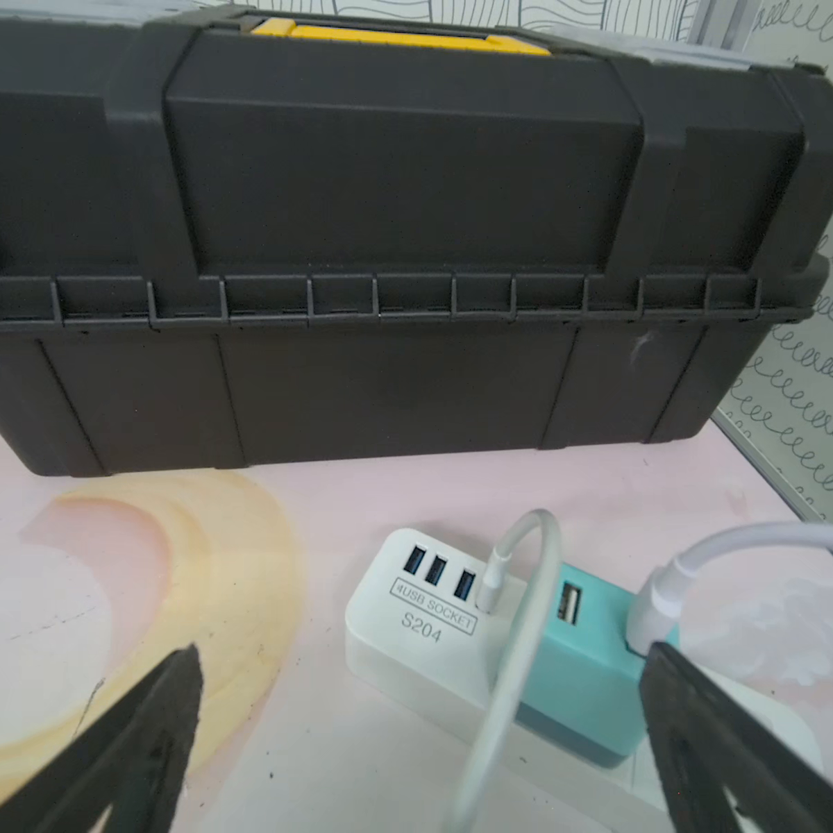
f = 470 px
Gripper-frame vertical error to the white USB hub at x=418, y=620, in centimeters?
down 5.5
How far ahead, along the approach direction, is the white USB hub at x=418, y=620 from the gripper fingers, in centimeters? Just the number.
5.9
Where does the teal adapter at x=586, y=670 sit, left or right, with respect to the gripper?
right
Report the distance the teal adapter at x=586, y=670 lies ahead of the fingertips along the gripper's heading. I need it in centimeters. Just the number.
1.9
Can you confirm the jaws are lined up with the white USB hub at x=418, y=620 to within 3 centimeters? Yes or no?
no
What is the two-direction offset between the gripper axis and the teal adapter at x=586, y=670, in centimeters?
right 4.4 and down 2.5
